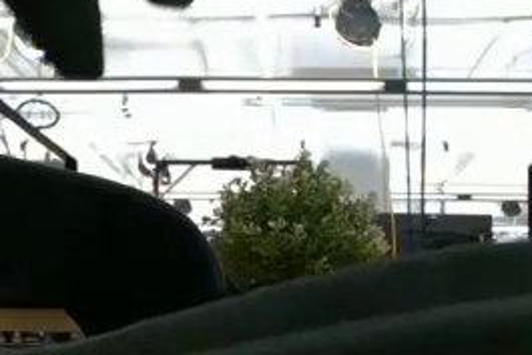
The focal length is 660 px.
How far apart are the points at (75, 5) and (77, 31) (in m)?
0.007
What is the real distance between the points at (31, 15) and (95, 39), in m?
0.016
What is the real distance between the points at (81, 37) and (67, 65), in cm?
0.9
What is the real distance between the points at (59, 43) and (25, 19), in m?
0.010
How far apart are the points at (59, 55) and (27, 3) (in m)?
0.014
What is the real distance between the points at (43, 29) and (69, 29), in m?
0.006
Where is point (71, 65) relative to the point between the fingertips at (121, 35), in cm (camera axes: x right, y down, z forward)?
-1.4, 0.4, 0.9
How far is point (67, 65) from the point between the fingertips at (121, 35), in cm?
1.8
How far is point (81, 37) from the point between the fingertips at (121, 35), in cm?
1.8
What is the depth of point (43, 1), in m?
0.156
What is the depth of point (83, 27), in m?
0.162
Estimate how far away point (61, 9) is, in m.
0.159
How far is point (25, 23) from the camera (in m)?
0.158
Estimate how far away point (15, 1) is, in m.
0.156
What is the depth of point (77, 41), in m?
0.160
